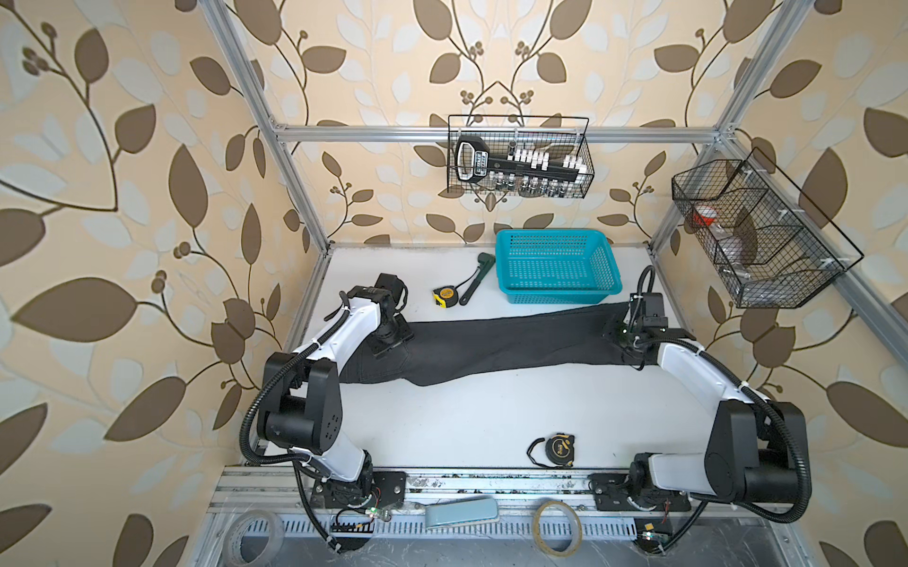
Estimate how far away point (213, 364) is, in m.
0.751
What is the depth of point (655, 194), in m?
1.109
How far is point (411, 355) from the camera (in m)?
0.935
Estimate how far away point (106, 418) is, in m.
0.534
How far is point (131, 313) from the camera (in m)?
0.570
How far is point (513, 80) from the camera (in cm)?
84.8
